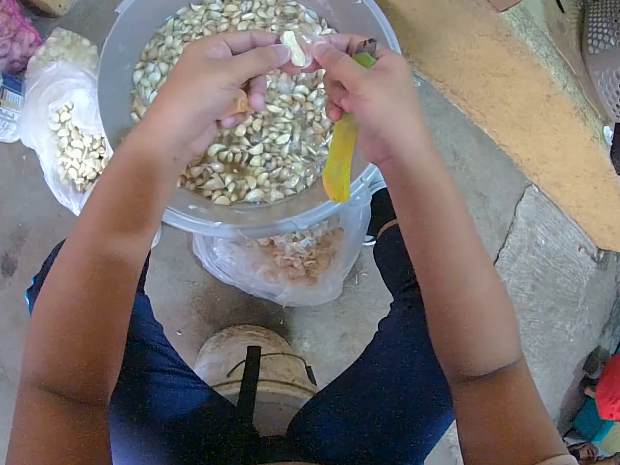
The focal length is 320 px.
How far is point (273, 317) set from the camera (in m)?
0.774

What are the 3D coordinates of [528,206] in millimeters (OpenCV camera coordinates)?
(785, -86, 959)

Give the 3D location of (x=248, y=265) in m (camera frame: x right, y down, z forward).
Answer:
(-0.120, 0.066, 0.625)

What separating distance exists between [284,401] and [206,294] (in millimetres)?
369

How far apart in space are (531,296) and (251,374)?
1.059 metres

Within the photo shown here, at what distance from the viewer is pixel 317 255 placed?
2.003ft

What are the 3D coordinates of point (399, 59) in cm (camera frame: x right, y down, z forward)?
(6.5, -12.3, 20.2)

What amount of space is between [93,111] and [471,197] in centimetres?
100.5

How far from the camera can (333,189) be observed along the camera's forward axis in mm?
292

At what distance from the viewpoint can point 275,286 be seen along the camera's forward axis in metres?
0.599

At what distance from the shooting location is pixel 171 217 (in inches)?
19.19

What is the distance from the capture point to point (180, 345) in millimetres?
718

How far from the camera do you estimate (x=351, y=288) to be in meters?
0.812

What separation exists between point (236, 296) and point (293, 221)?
306 millimetres

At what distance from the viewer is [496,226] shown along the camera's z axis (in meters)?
0.923

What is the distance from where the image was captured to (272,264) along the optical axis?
61.7 centimetres
